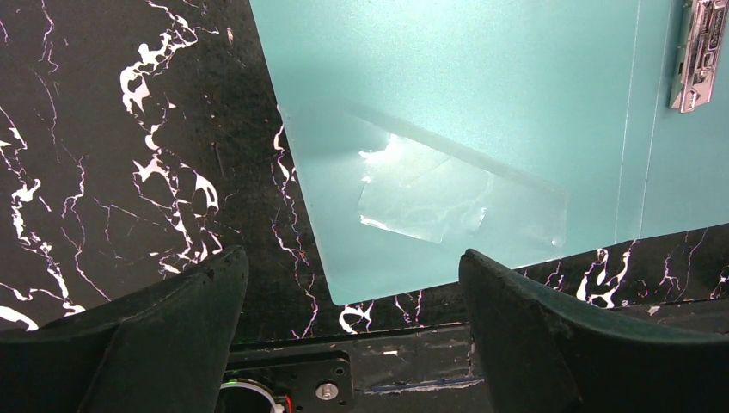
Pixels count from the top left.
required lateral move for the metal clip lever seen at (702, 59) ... right
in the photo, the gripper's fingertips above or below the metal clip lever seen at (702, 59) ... below
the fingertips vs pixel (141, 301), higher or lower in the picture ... higher
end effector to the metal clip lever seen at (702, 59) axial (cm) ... 14.6
